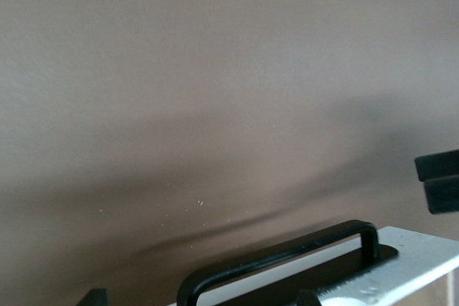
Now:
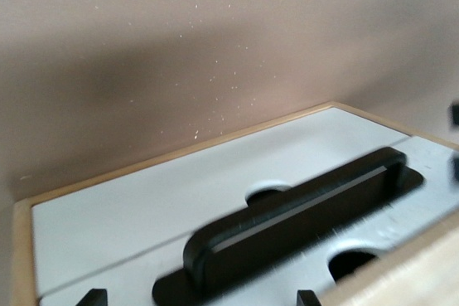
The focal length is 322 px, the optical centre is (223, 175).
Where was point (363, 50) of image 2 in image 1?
hidden
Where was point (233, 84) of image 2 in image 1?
hidden
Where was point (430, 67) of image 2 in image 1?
hidden
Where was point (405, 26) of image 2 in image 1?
[368, 213]
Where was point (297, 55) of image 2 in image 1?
hidden
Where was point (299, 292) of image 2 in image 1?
on the gripper
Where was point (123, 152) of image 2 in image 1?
out of view
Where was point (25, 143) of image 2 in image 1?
out of view
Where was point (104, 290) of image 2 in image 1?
on the gripper
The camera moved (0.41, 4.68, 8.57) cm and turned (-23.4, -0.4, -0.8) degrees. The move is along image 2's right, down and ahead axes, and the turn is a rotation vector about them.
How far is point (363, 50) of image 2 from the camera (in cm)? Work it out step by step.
Match in image 1: hidden, so can't triangulate
Depth by eye ~ 38.2 cm
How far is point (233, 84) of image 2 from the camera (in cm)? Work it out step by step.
Match in image 1: hidden, so can't triangulate
Depth by eye ~ 31.2 cm
